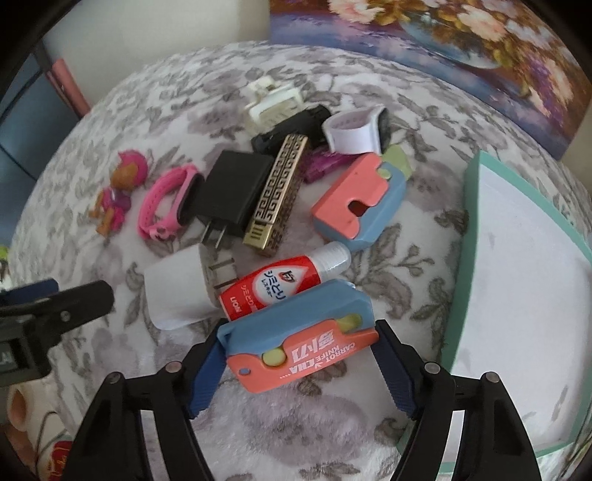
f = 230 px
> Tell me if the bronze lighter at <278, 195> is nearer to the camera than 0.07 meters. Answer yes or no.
no
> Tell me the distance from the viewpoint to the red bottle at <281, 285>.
about 0.12 meters
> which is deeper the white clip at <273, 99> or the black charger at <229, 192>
the white clip
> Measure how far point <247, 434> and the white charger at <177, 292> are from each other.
about 0.10 meters
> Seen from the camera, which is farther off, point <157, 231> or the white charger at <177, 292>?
point <157, 231>
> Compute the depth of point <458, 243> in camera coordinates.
about 0.14 meters
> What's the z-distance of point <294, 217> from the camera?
about 0.15 meters
